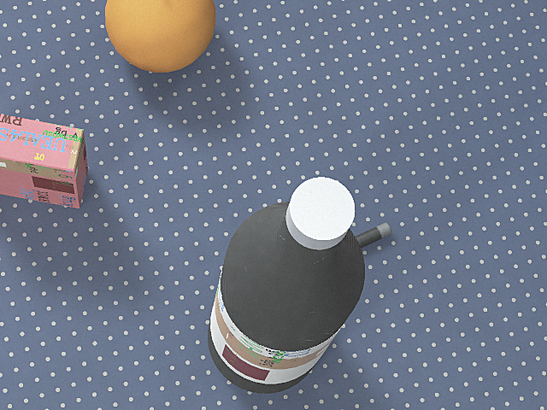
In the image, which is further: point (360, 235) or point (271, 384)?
point (360, 235)

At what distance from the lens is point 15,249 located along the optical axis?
920mm

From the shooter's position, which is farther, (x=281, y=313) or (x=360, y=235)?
(x=360, y=235)

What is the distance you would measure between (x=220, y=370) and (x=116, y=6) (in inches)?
9.82

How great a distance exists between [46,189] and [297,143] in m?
0.178

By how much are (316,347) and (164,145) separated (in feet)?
0.778

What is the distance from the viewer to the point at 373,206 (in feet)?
3.123

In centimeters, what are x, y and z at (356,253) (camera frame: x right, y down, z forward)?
(4.4, 2.6, 73.3)

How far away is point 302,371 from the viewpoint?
0.858 meters

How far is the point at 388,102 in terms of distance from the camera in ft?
3.199

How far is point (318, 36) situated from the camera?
98.5 cm

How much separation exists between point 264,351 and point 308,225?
0.541ft

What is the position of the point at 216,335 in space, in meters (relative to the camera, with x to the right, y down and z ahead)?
(-0.035, 0.080, 0.845)

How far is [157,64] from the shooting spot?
92.4 cm

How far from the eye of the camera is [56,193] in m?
0.905

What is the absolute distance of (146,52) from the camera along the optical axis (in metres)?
0.915

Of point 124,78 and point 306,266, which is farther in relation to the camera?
point 124,78
